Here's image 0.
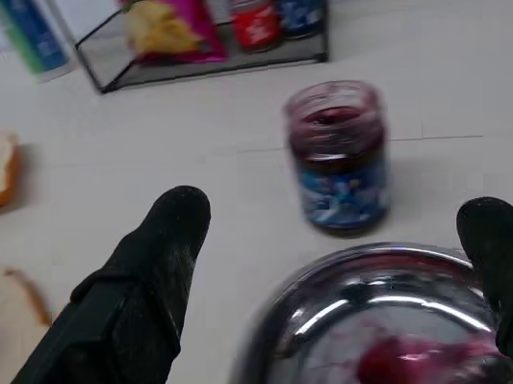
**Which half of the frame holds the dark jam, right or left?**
Right.

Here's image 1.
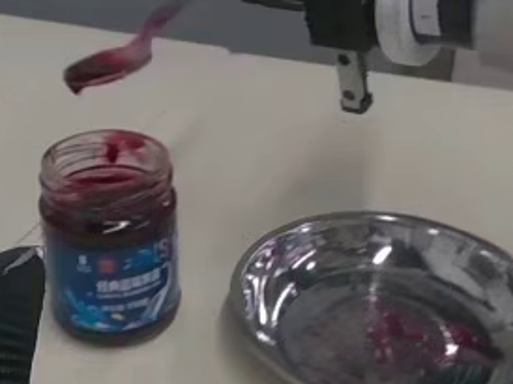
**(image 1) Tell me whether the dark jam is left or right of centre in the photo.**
Left.

